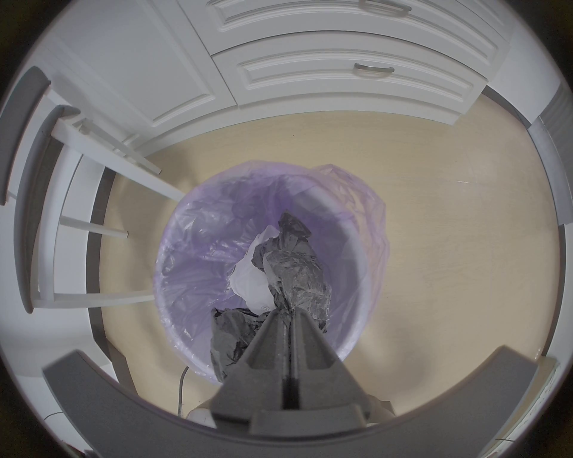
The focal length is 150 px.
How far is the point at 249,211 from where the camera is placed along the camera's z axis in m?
0.18

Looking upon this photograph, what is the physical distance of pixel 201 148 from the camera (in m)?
0.50

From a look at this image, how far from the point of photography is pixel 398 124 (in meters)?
0.38

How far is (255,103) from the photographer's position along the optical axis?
40.2 cm

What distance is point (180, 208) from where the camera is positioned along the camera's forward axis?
0.505 feet

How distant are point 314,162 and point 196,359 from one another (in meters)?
0.46

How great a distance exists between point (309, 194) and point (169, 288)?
19.2 cm

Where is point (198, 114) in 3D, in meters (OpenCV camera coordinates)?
(-0.301, -0.392, 0.409)

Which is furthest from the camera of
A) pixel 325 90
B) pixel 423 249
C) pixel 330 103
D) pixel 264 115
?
pixel 264 115

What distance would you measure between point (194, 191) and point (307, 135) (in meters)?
0.40

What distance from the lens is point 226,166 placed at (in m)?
0.46

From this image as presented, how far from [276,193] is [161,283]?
0.559 feet

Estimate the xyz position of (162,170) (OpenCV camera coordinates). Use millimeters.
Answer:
(-526, -251, 526)

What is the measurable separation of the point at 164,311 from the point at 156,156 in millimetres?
773

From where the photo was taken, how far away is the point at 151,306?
0.41 m

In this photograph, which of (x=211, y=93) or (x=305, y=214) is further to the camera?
(x=211, y=93)

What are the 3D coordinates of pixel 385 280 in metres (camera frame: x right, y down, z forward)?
(0.231, 0.120, 0.316)

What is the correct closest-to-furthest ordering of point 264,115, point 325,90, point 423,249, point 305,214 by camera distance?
1. point 305,214
2. point 423,249
3. point 325,90
4. point 264,115

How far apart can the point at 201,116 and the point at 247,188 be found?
1.689 feet

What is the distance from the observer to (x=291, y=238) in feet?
0.37

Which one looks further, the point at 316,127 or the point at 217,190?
the point at 316,127

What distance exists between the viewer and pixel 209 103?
14.62 inches

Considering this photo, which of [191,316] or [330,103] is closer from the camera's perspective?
[191,316]
